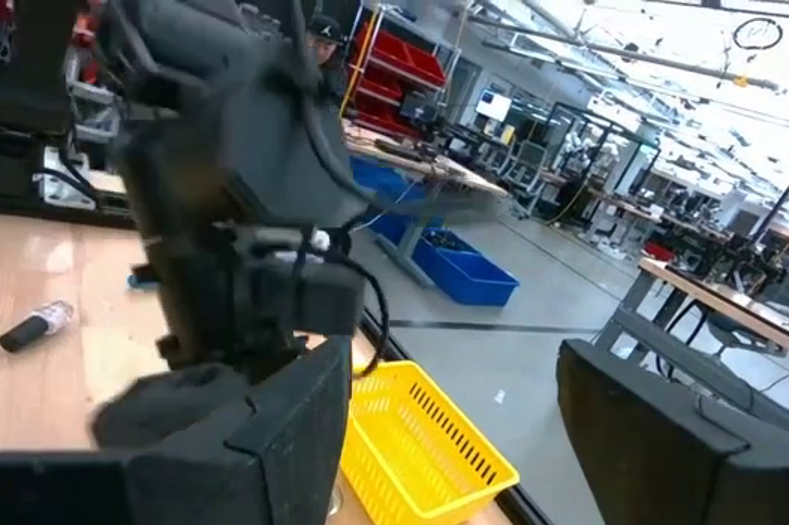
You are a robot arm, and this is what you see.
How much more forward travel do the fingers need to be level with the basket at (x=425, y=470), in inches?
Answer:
9.6 inches
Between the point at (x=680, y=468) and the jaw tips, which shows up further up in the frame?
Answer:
the jaw tips
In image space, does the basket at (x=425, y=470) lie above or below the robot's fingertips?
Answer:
below
